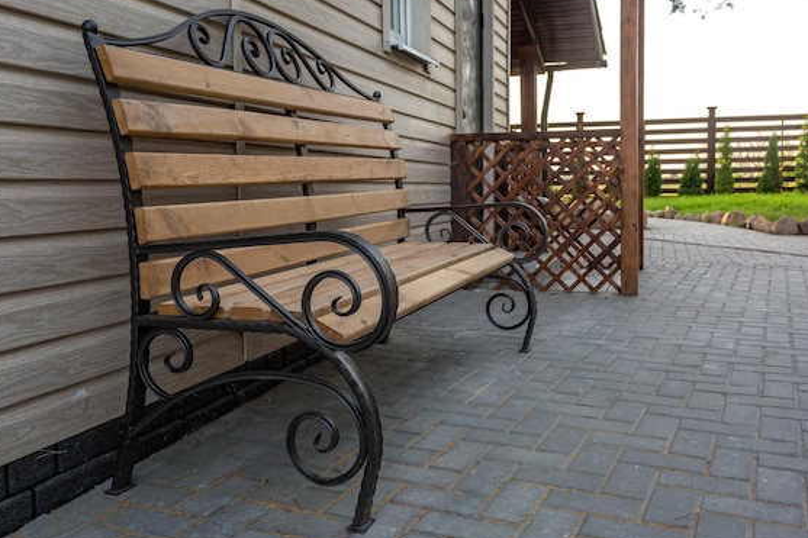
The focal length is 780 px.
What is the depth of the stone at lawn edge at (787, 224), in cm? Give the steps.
Endpoints: (771, 227), (798, 227)
True size ≈ 36.6 cm
Apparent size = 798 − 771 = 27 px
Distance from the camera = focal length × true size / apparent size = 780 × 36.6 / 27 = 1057.3 cm
